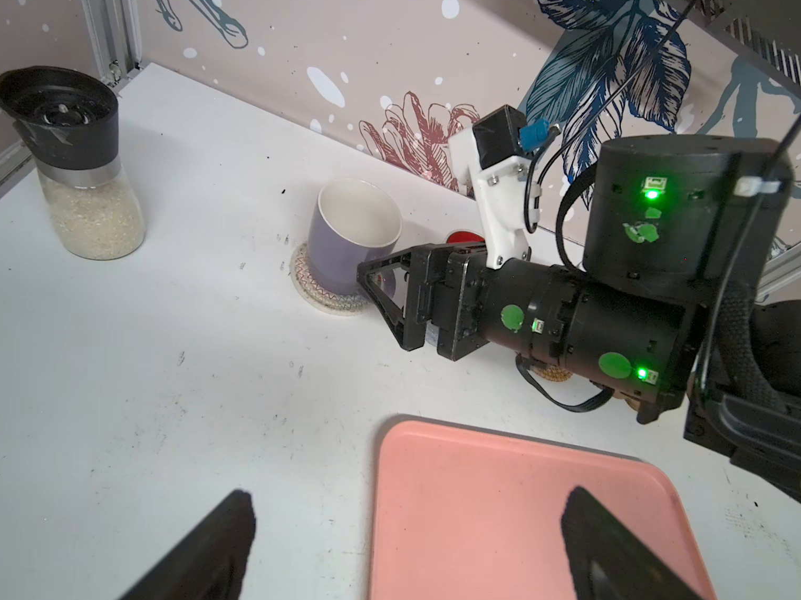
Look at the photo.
To center the gripper's aim on the pink tray at (493, 540), which vertical direction in the camera picture?
down

The pink tray at (493, 540), relative to the gripper: left side or right side?
right

